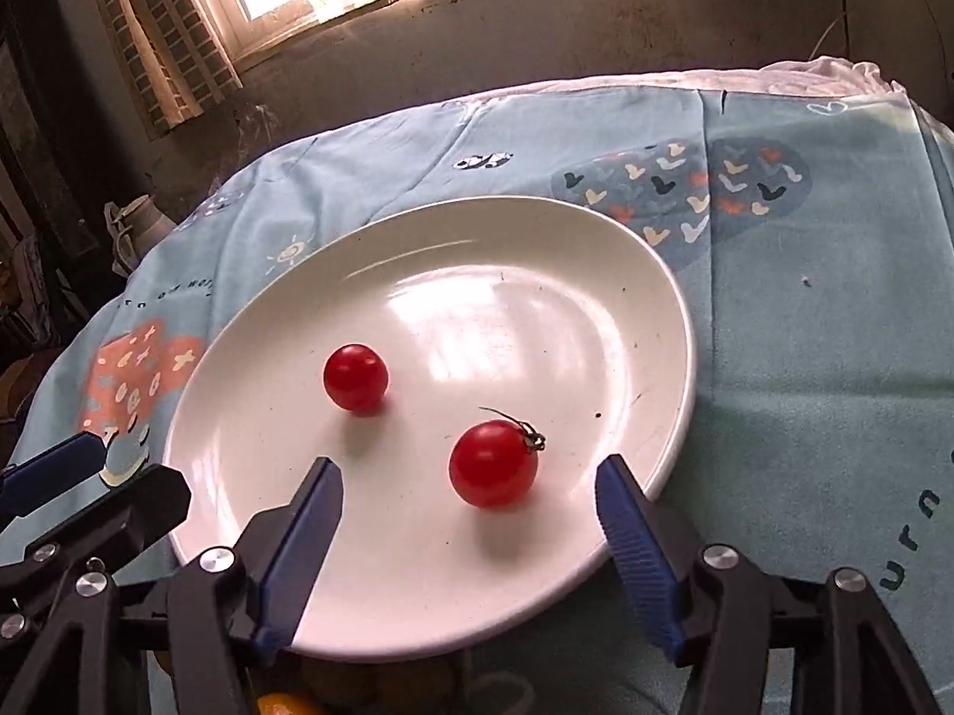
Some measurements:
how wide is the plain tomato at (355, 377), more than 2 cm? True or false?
true
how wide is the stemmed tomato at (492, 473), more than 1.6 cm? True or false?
true
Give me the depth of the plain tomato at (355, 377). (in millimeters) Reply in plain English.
From where the picture was taken, the plain tomato at (355, 377) is about 207 mm away.
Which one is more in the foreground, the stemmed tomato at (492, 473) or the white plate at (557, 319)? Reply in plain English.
Of the stemmed tomato at (492, 473) and the white plate at (557, 319), the lower depth value goes to the stemmed tomato.
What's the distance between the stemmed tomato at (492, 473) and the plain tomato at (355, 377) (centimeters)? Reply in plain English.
The plain tomato at (355, 377) lies at a distance from the stemmed tomato at (492, 473) of about 8.5 cm.
